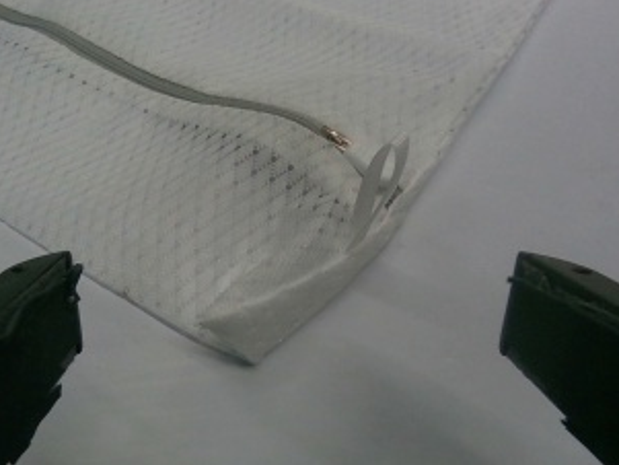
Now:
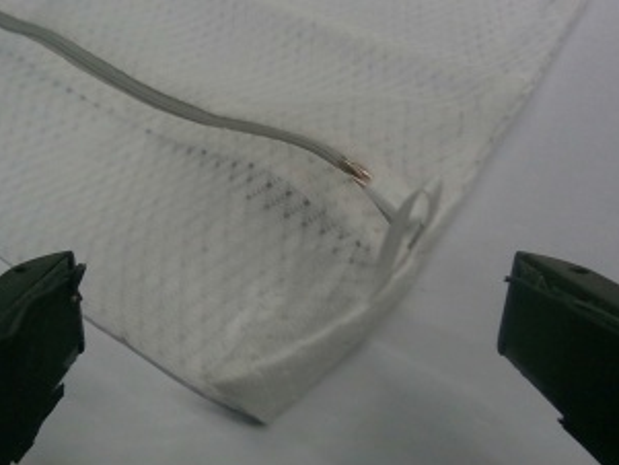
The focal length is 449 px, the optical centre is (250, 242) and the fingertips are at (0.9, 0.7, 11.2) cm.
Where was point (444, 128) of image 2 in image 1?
[421, 99]
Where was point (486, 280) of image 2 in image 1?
[461, 237]
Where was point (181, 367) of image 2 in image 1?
[178, 316]
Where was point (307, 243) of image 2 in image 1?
[291, 203]
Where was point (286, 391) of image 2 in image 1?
[272, 332]
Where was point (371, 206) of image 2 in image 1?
[349, 168]
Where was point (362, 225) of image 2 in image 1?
[341, 185]
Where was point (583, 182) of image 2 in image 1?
[554, 147]
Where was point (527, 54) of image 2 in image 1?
[502, 31]
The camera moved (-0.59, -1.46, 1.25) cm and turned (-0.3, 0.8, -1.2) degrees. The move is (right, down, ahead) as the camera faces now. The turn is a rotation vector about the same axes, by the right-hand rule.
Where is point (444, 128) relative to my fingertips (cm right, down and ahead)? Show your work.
In image 1: (421, 99)
Lens distortion: small
With the camera's turn undone = (421, 99) rotated by (0.3, -0.8, 1.2) degrees = (417, 101)
Disparity in x = 417 − 444 = -27 px
Pixels from centre = 417 − 250 = 167 px
Depth = (focal length × move right − pixels from centre × move ahead) / disparity = (449 × (-0.59) − 167 × 1.25) / (-27) = (-264.91 − 208.75) / (-27) = -473.66 / (-27) = 17.5 cm
Right of the camera = (x − centre x) × depth / focal length = (444 − 250) × 17.5 / 449 = 7.6 cm
Down from the camera = (y − centre y) × depth / focal length = (128 − 242) × 17.5 / 449 = -4.4 cm
Offset = (right, down, depth) − fingertips = (7.6, -4.4, 17.5) − (0.9, 0.7, 11.2) = (6.7, -5.1, 6.3) cm
Between the fingers? no
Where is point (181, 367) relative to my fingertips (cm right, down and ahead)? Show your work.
In image 1: (178, 316)
Lens distortion: small
With the camera's turn undone = (178, 316) rotated by (0.3, -0.8, 1.2) degrees = (170, 312)
Disparity in y = 312 − 367 = -55 px
Pixels from centre = 312 − 242 = 70 px
Depth = (focal length × move down − pixels from centre × move ahead) / disparity = (449 × (-1.46) − 70 × 1.25) / (-55) = (-655.54 − 87.5) / (-55) = -743.04 / (-55) = 13.5 cm
Right of the camera = (x − centre x) × depth / focal length = (181 − 250) × 13.5 / 449 = -2.1 cm
Down from the camera = (y − centre y) × depth / focal length = (367 − 242) × 13.5 / 449 = 3.8 cm
Offset = (right, down, depth) − fingertips = (-2.1, 3.8, 13.5) − (0.9, 0.7, 11.2) = (-3.0, 3.1, 2.3) cm
Between the fingers? no
